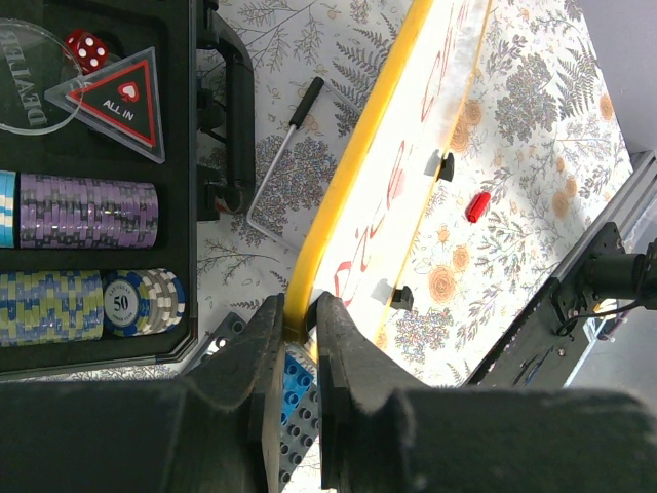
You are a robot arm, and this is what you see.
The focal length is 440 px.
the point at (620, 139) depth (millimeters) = 727
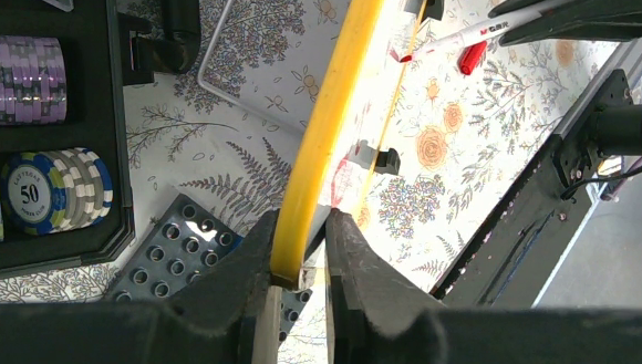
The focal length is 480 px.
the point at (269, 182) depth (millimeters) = 346
